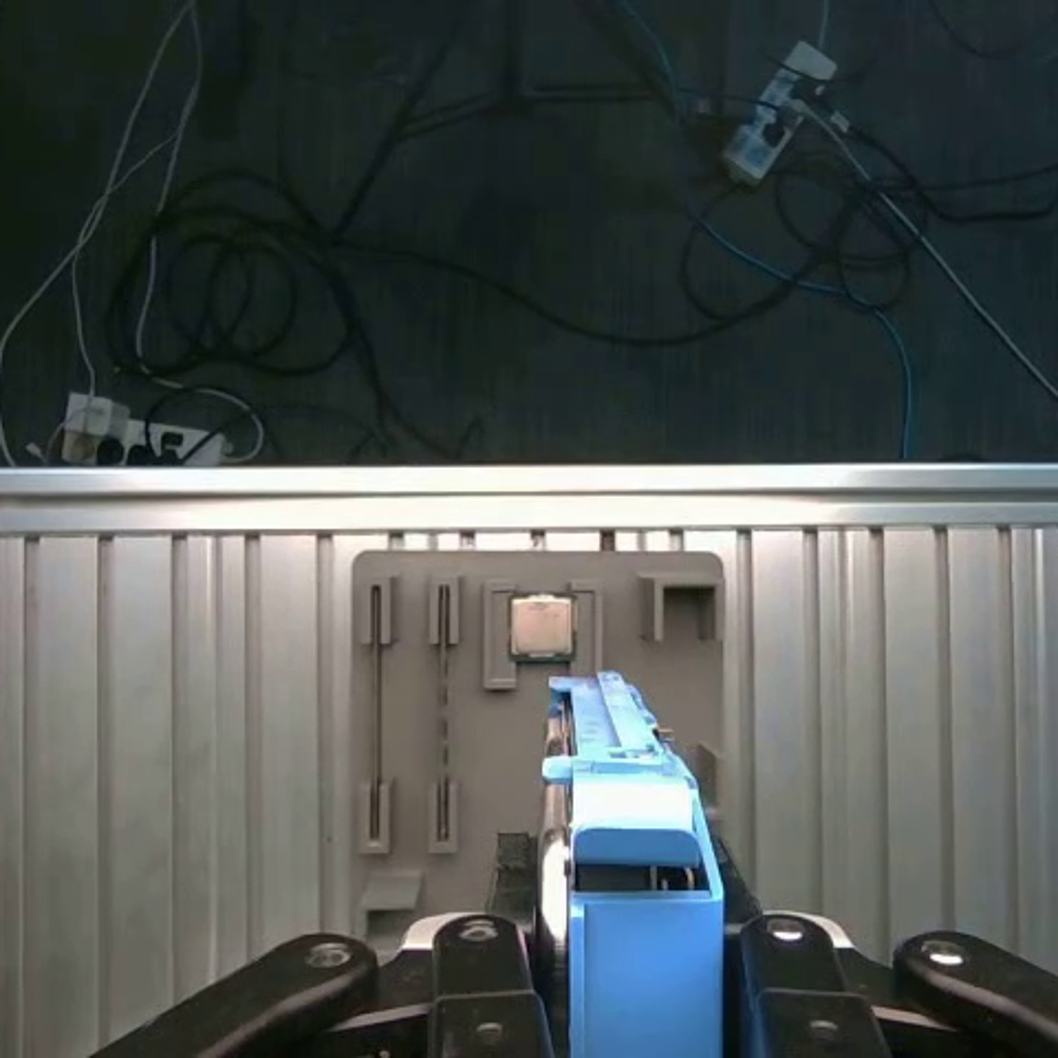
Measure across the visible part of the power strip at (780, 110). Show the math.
Actual size ≈ 23.5 cm
Edge pixels: (736, 177), (819, 52)
Size in pixels = √((819 − 736)² + (177 − 52)²) = 150 px
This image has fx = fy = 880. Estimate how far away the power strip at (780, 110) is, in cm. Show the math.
Distance from the camera = focal length × actual size / size in pixels = 880 × 23.5 / 150 = 137.9 cm
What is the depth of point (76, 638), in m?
0.48
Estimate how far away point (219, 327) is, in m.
1.27
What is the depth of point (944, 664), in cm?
50.8
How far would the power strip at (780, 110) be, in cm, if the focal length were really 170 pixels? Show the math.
Distance from the camera = focal length × actual size / size in pixels = 170 × 23.5 / 150 = 26.6 cm
